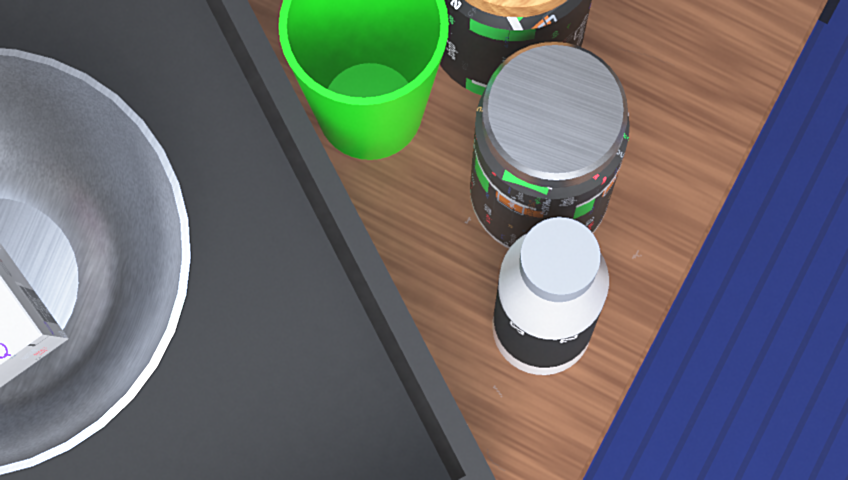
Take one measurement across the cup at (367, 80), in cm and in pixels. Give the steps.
Actual size ≈ 5.4 cm
Opposite edges: (297, 80), (433, 80)
Apparent size = 433 - 297 = 136 px
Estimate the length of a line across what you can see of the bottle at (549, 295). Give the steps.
Actual size ≈ 4.1 cm
Opposite edges: (498, 285), (602, 306)
Apparent size = √((602 - 498)² + (306 - 285)²) = 106 px
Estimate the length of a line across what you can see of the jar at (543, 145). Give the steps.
Actual size ≈ 5.9 cm
Opposite edges: (474, 140), (624, 152)
Apparent size = √((624 - 474)² + (152 - 140)²) = 150 px
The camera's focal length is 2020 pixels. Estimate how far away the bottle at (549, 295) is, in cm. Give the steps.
Distance = focal length · actual size / apparent size = 2020 · 4.1 / 106 = 78.1 cm
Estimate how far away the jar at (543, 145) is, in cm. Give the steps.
Distance = focal length · actual size / apparent size = 2020 · 5.9 / 150 = 79.5 cm
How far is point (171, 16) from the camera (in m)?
0.91
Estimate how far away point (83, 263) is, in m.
0.88
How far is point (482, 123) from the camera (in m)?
0.79
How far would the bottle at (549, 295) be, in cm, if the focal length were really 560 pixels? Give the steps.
Distance = focal length · actual size / apparent size = 560 · 4.1 / 106 = 21.7 cm
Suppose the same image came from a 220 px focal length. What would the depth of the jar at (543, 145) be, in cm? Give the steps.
Distance = focal length · actual size / apparent size = 220 · 5.9 / 150 = 8.7 cm
